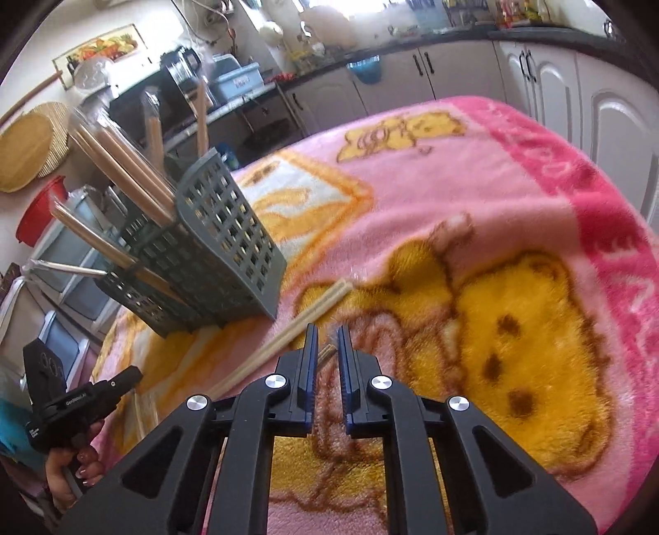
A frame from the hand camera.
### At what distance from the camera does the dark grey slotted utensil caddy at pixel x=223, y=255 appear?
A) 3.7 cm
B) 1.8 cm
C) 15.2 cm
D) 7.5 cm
C

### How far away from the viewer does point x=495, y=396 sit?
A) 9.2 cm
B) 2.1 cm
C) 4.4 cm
A

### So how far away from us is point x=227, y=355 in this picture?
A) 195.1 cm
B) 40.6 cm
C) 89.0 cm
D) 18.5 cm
D

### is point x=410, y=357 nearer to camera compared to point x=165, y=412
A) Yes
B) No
A

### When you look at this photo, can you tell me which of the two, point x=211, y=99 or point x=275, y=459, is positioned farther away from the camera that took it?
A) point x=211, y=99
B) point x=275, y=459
A

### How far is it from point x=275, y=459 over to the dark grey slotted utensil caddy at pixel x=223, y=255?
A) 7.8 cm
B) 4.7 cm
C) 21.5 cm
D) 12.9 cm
D

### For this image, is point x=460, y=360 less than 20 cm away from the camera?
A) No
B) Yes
B

